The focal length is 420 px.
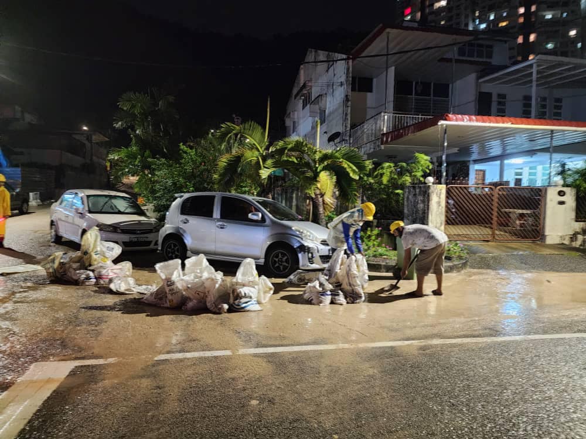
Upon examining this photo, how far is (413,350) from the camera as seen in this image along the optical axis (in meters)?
4.47

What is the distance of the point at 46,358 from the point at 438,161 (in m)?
20.9

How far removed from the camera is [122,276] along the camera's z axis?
24.1 ft

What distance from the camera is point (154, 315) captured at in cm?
572

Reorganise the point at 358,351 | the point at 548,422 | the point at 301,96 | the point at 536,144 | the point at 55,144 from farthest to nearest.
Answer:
1. the point at 55,144
2. the point at 301,96
3. the point at 536,144
4. the point at 358,351
5. the point at 548,422

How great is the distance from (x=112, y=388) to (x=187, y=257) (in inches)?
234

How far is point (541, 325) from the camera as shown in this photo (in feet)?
17.7

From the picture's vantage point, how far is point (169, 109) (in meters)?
22.8

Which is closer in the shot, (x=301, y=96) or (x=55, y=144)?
(x=301, y=96)

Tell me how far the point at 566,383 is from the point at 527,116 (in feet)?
73.5

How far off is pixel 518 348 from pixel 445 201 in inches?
256

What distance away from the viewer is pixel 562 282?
802 cm

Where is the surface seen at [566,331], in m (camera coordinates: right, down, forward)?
(3.31, 1.35, 5.12)

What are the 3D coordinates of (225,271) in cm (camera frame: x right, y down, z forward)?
(-142, 109, 889)

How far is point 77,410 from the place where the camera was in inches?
122

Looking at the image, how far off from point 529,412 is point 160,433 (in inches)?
103

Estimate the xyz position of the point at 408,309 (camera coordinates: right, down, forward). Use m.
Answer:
(1.70, 1.33, 6.22)

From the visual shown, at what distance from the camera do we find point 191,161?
15.4 metres

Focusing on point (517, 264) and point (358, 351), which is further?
point (517, 264)

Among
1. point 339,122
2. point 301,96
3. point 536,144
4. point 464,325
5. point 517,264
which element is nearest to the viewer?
point 464,325

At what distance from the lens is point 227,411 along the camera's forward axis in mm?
3088

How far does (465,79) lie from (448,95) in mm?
1189

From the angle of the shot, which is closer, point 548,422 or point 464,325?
point 548,422
